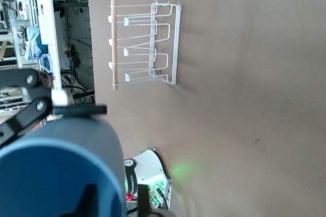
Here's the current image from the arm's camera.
Quick check: fingertips to the cup seen at (46, 196), along the approach axis, how far? Round it.
=> 1 cm
How far do I shift left or right to line up with the cup seen at (46, 196)?
1) right: 5 cm 2) left: 5 cm
=> 2)
